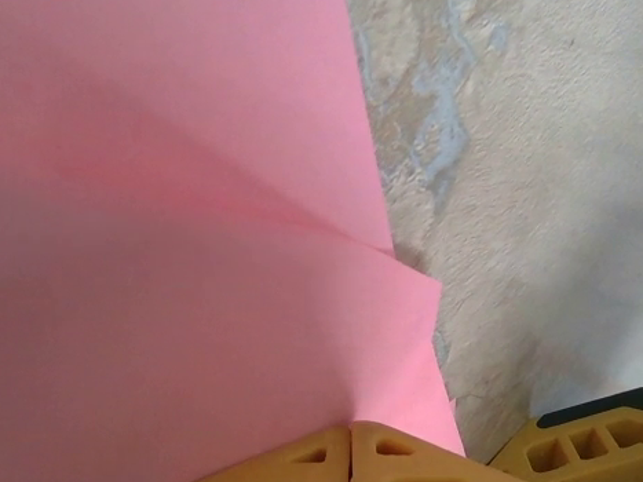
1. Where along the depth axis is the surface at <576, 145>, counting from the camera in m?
0.112
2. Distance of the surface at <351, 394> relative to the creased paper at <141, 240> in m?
0.046
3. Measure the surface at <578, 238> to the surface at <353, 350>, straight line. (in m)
0.080
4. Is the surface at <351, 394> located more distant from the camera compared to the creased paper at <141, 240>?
Yes
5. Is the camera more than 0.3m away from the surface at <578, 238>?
No
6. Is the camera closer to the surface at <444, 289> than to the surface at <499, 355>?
Yes
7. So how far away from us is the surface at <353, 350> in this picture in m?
0.083
